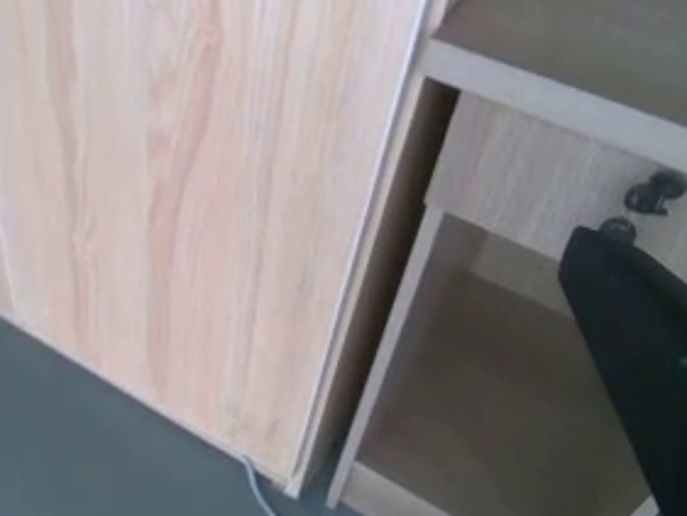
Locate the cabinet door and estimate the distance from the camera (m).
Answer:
[172,133], 0.686 m

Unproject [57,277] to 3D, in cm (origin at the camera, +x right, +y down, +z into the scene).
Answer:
(-33.1, 2.3, 89.6)

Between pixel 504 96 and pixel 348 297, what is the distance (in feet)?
0.820

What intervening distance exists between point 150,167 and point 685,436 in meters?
0.656

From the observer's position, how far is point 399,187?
657 mm

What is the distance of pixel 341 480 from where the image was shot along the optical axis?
37.64 inches

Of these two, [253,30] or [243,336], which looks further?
[243,336]

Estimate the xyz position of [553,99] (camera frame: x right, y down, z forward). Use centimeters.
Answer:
(12.4, -9.6, 53.9)

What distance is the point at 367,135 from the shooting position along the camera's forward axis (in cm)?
60.9

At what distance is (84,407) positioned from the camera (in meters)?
1.022

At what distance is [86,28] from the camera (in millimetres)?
650

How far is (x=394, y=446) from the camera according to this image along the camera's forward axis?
0.971m

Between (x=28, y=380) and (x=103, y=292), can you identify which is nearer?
(x=103, y=292)

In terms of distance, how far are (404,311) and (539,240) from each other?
0.160 meters

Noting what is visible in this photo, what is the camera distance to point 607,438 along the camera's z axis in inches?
40.31

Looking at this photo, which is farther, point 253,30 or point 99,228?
point 99,228

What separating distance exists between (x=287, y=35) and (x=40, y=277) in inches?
19.28

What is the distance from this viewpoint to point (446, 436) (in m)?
0.990
